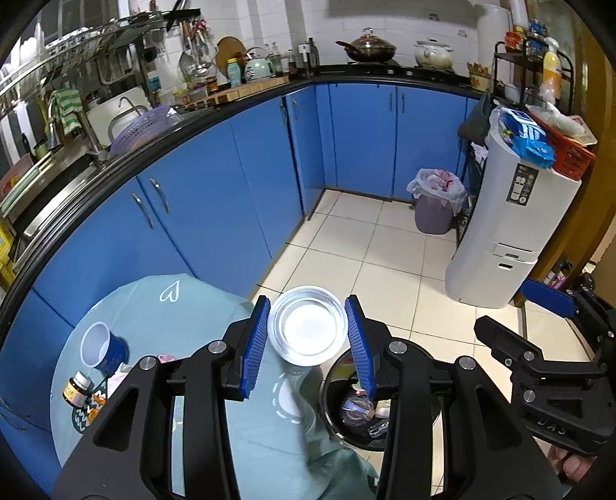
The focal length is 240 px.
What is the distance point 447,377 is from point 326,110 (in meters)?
1.398

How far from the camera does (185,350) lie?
11.26 inches

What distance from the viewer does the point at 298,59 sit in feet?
3.991

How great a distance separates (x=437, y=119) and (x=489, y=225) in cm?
66.9

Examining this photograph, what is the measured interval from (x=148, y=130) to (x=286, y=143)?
0.627m

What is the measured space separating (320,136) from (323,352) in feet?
4.639

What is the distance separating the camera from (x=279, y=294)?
1061 millimetres

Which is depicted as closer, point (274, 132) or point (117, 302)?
point (117, 302)

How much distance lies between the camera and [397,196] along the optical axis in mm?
1400

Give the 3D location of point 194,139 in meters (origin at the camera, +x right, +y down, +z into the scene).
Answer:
(-0.320, -0.307, 0.571)

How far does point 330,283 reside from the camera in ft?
3.523

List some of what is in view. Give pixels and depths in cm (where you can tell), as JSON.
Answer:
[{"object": "pale teal cloth", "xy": [154, 308], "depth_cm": 34.5}, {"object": "bin", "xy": [347, 423], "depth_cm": 47.6}, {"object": "tiled floor", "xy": [385, 246], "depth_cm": 119.0}, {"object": "blue cabinets", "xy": [216, 192], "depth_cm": 71.3}, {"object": "white cap", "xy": [82, 379]}, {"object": "white bag", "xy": [423, 185], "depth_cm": 104.6}]

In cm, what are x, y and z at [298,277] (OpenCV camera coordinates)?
(-3.8, 14.1, 111.9)

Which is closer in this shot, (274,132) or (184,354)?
(184,354)

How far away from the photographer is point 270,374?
25.7 centimetres

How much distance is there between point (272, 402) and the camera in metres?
0.231

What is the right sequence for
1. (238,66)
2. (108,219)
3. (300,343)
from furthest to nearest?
(238,66) > (108,219) > (300,343)

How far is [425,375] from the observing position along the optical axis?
5.9 cm
